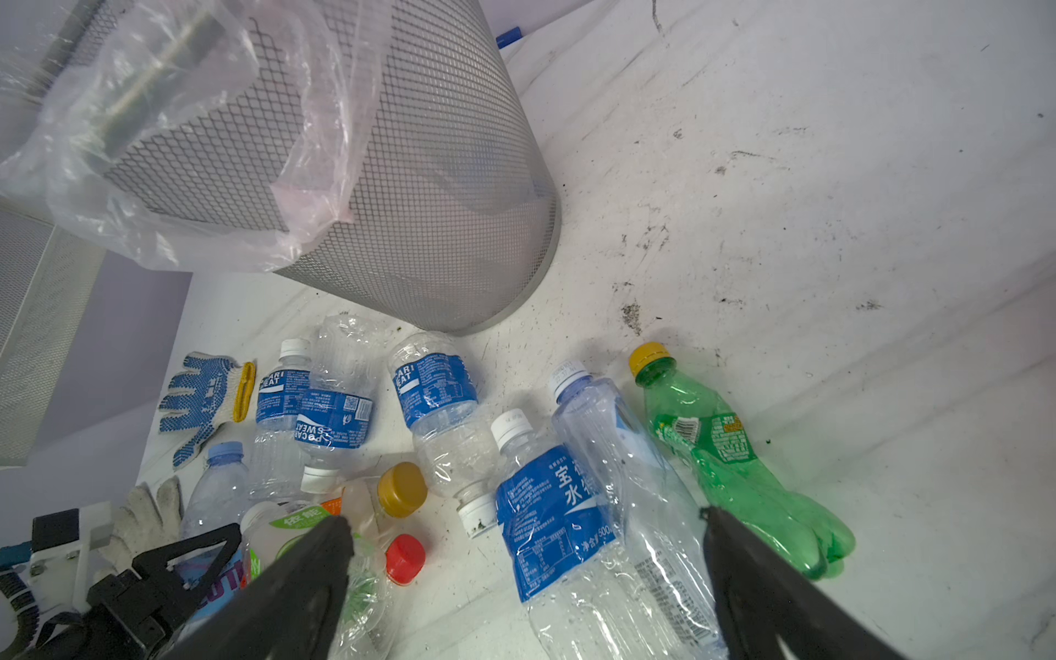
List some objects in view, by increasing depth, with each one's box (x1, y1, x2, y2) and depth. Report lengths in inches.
1. clear plastic bag: [0, 0, 392, 271], 4.3 in
2. clear plastic bottle: [549, 361, 725, 658], 8.6 in
3. green plastic bottle: [629, 343, 855, 579], 9.2 in
4. mesh trash can: [70, 0, 560, 333], 9.2 in
5. clear plastic bottle: [492, 409, 690, 660], 9.6 in
6. clear plastic bottle: [388, 332, 498, 537], 11.7 in
7. clear plastic bottle: [341, 462, 427, 543], 13.0 in
8. clear plastic bottle: [295, 312, 379, 470], 14.0 in
9. clear plastic bottle: [249, 338, 311, 501], 14.5 in
10. blue white work glove: [158, 352, 256, 470], 21.0 in

